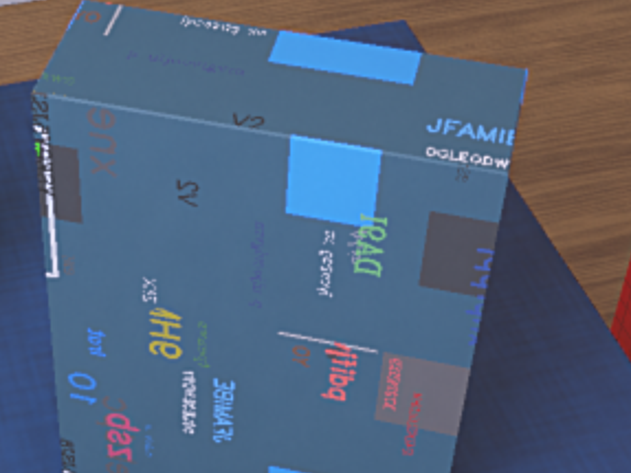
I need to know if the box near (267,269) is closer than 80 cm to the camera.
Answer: yes
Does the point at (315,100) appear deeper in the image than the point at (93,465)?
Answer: no
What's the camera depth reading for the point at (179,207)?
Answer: Looks like 54.6 cm.
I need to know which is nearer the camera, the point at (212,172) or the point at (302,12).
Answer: That would be the point at (212,172).
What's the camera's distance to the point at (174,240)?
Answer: Approximately 55.7 cm.
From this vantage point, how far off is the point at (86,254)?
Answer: I'd estimate 57.1 cm.
